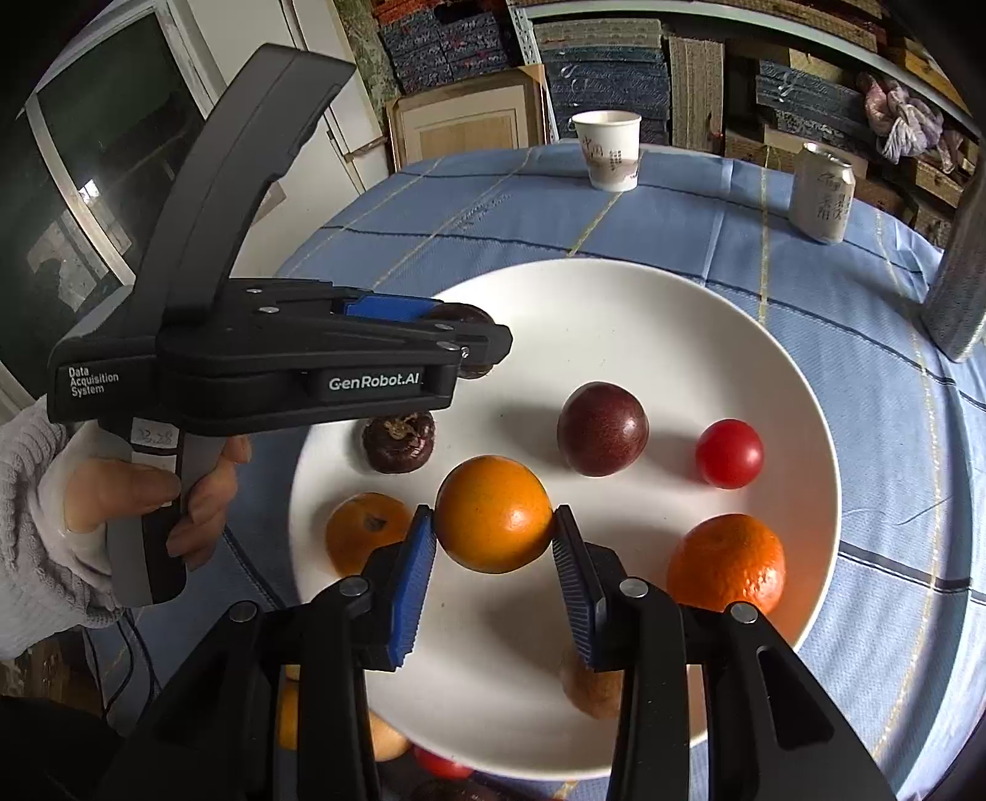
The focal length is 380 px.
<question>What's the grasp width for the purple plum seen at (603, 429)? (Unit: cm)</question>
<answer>Roughly 3.9cm.</answer>
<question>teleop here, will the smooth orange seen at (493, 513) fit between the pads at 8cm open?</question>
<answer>Yes.</answer>
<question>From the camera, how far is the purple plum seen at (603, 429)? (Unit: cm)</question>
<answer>Roughly 14.3cm.</answer>
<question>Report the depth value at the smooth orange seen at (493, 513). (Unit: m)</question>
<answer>Roughly 0.104m.</answer>
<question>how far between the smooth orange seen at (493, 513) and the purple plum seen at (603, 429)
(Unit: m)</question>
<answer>Roughly 0.062m.</answer>
